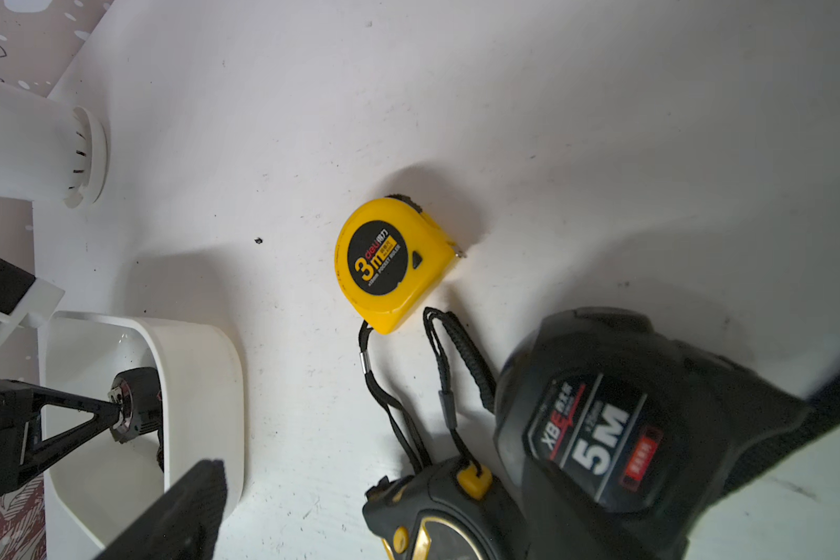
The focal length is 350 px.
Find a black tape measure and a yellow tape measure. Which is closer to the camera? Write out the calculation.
Black tape measure: pixel (444, 516), depth ≈ 14.8 cm
Yellow tape measure: pixel (395, 253), depth ≈ 17.2 cm
Compare the depths: 14.8 < 17.2
Closer: black tape measure
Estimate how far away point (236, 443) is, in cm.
26.1
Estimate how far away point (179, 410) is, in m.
0.218
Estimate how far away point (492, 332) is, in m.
0.171
